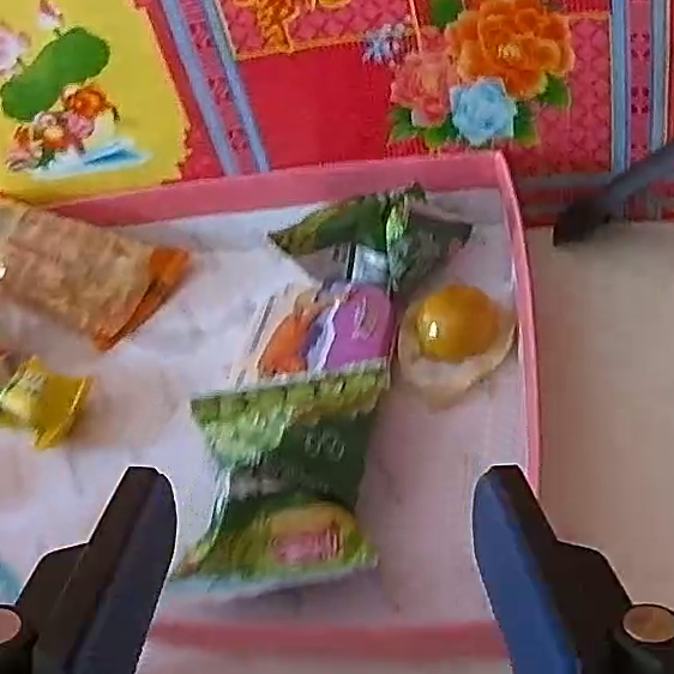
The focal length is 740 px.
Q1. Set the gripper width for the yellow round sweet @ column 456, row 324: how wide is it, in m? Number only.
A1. 0.028

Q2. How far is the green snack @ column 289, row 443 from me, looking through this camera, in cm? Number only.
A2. 18.3

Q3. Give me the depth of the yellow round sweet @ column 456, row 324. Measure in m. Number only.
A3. 0.226

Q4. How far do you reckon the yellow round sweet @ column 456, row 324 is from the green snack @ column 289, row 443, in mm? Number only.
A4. 71

